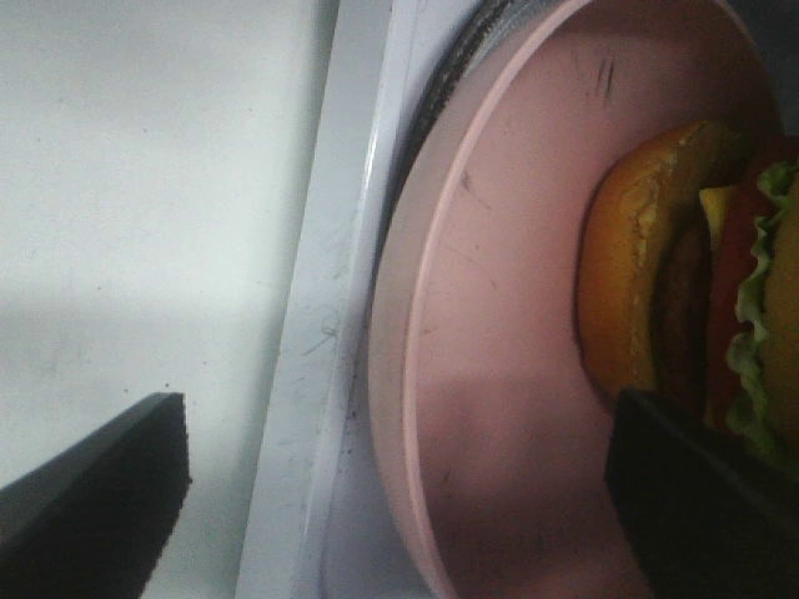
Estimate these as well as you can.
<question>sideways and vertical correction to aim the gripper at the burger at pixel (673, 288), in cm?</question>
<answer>right 8.1, then up 0.4</answer>
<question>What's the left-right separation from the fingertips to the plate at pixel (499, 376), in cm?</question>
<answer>right 3.2</answer>
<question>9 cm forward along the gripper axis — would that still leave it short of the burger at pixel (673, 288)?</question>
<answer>no</answer>
